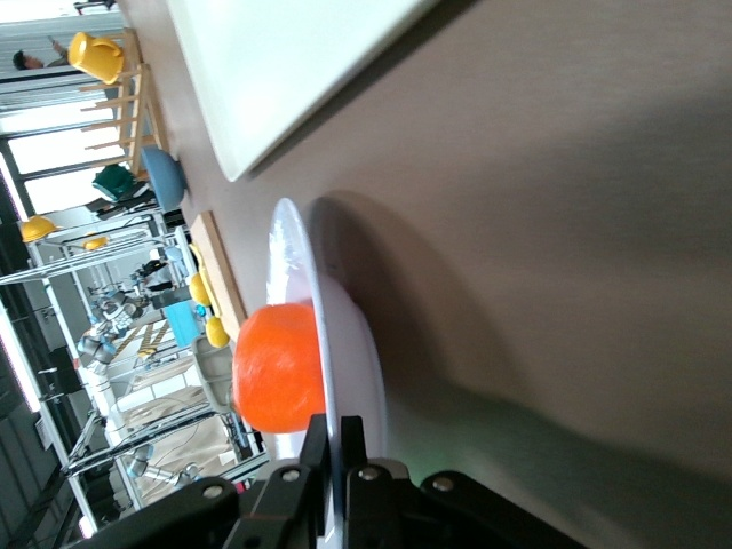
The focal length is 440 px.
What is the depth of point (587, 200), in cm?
9.7
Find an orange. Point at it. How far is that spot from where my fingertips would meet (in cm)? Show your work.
Where the fingertips would meet: pixel (339, 437), depth ≈ 16.4 cm
Orange: pixel (278, 394), depth ≈ 19.6 cm
Ahead = object depth − fingertip depth = 19.6 − 16.4 = 3.2 cm
Right of the fingertips ≈ -2.9 cm
Down from the fingertips ≈ -0.7 cm
Distance = √(ahead² + right² + down²) = √(3.2² + (-2.9)² + (-0.7)²) = 4.4 cm
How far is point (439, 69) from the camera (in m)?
0.126
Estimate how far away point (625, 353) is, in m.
0.101
